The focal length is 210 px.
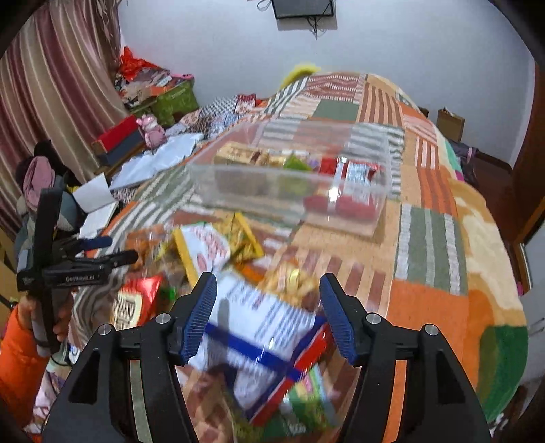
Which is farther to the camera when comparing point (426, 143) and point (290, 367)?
point (426, 143)

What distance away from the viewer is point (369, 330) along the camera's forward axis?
0.066m

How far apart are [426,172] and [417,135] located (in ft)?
0.503

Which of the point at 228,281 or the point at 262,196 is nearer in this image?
the point at 228,281

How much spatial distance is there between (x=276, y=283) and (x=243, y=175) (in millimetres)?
132

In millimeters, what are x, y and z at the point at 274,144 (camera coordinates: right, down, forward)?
(15, -162, 397)

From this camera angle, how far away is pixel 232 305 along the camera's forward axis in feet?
0.418

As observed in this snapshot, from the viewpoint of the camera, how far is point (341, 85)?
0.513 meters

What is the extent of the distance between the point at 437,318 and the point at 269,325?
0.535 ft

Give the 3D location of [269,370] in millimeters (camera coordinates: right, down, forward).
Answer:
(2, 85, 103)

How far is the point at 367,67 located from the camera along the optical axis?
1049mm

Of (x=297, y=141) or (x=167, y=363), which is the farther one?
(x=297, y=141)

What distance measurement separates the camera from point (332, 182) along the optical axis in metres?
0.194

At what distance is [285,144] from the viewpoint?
39.4 cm

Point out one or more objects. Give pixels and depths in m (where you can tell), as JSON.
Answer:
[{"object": "clear box", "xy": [293, 184]}, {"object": "patchwork blanket", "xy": [429, 239], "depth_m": 0.199}]

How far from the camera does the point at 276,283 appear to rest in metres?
0.170

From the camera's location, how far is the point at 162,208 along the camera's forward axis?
337 millimetres

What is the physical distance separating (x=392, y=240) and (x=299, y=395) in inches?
7.53
